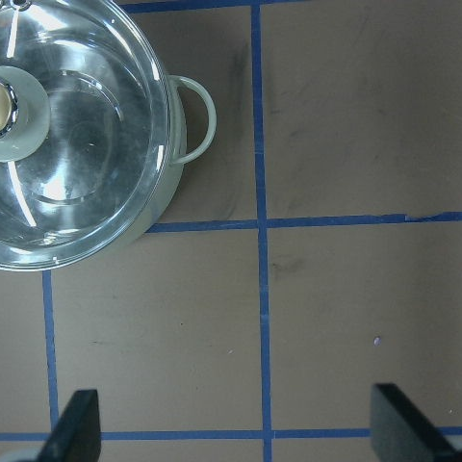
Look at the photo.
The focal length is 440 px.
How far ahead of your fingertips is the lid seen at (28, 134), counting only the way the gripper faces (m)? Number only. 0.172
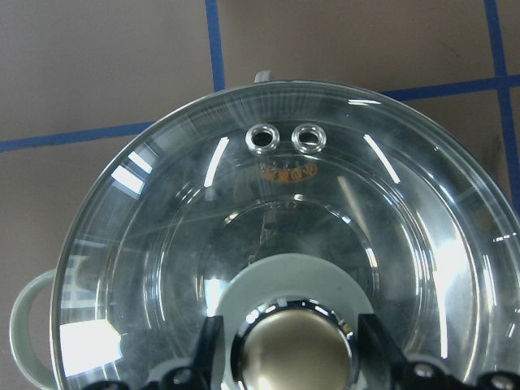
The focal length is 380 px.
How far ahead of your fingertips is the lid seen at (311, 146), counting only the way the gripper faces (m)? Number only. 0.055
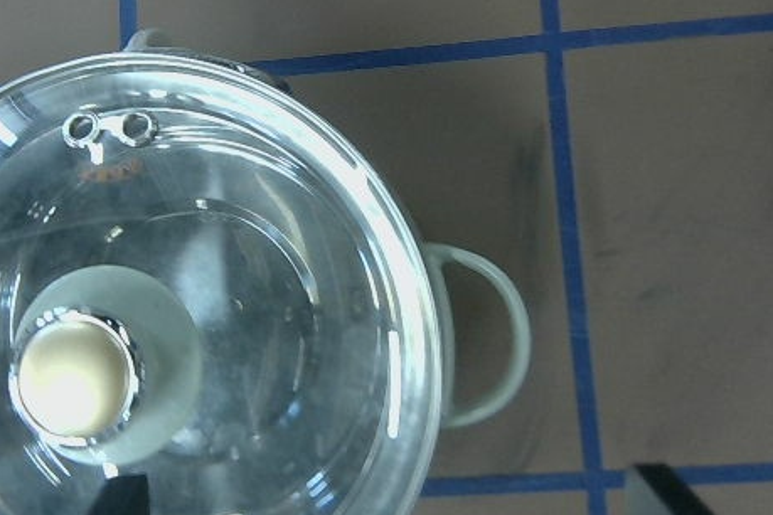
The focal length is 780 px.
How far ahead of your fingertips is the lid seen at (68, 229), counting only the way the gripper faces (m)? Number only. 0.223
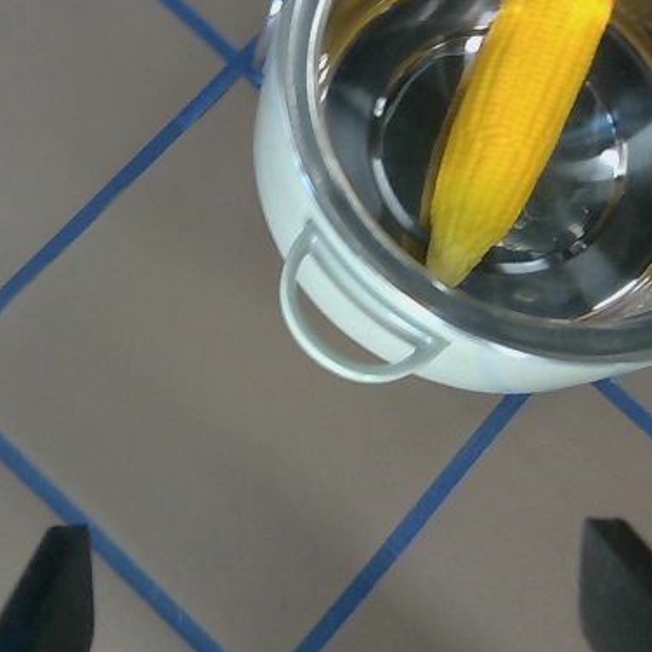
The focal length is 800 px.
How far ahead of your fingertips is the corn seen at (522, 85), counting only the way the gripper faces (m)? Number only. 0.223
